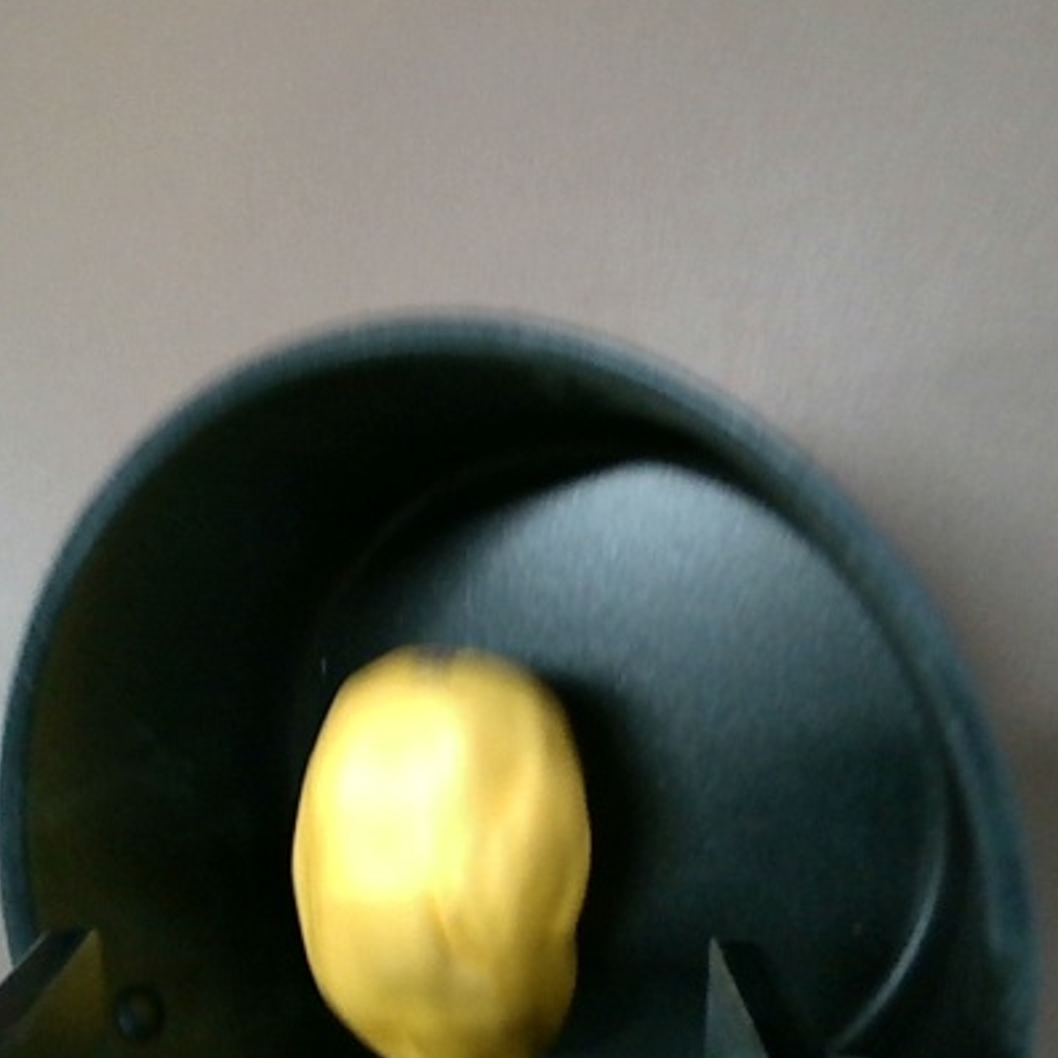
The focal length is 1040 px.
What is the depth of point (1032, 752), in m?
0.20
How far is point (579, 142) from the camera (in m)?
0.23
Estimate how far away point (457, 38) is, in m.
0.25
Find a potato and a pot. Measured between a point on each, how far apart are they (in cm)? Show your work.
Potato: at (441, 862), depth ≈ 18.4 cm
Pot: at (158, 718), depth ≈ 22.5 cm
Offset across the image ≈ 6.7 cm
Depth offset = 22.5 − 18.4 = 4.1 cm
Total distance = √(offset across the image² + depth offset²) = √(6.7² + 4.1²) = 7.9 cm
